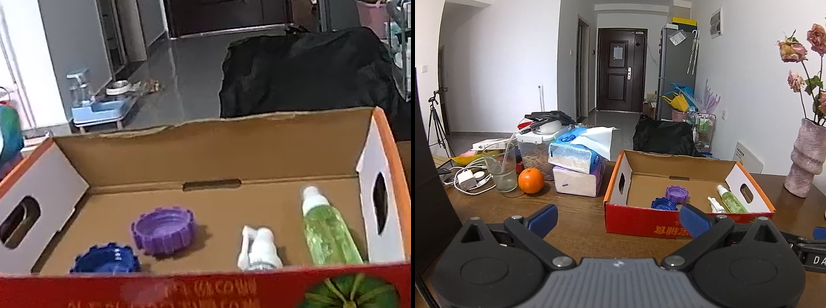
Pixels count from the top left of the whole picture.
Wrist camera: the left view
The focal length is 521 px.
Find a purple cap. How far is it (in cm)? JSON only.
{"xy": [169, 231], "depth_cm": 41.4}
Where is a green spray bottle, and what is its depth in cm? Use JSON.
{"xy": [327, 231], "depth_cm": 37.5}
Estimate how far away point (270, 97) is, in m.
1.48
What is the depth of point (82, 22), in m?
2.93
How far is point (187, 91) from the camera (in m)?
3.21
